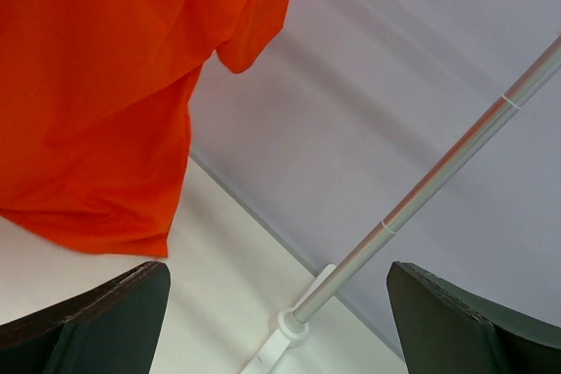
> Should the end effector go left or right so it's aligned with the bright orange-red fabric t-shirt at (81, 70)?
left
